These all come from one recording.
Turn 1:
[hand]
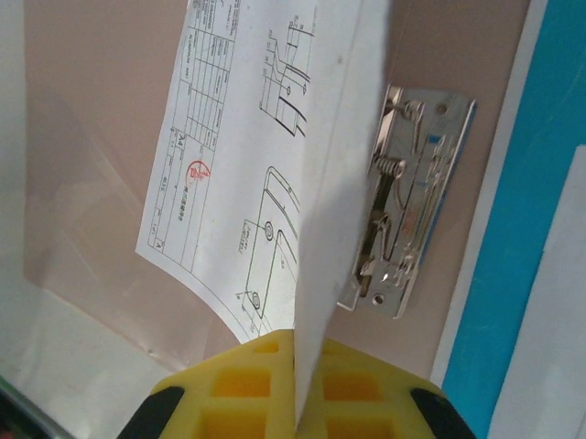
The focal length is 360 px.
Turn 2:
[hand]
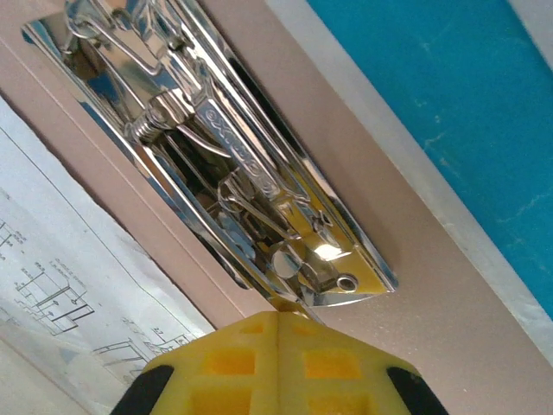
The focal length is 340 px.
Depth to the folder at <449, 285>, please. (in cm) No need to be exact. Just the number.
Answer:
8
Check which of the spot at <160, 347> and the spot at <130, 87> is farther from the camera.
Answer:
spot at <160, 347>
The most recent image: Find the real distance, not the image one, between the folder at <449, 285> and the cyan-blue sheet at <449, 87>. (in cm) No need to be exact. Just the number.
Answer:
5
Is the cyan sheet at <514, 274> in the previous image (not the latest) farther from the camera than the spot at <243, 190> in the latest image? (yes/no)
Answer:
Yes
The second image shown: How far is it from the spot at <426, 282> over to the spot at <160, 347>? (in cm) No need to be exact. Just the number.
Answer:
13
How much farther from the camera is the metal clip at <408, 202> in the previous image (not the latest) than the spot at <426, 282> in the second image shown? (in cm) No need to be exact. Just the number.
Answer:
8
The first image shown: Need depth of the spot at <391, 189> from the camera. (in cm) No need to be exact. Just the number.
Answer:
16
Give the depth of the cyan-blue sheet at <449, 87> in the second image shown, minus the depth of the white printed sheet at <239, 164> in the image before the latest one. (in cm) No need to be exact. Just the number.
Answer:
-13
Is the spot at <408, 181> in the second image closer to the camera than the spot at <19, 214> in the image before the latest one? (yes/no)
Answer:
Yes
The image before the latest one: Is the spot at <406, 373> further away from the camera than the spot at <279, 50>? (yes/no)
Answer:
No
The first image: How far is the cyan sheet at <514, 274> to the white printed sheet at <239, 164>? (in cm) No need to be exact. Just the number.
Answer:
14
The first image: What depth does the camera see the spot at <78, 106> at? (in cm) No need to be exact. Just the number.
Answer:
24
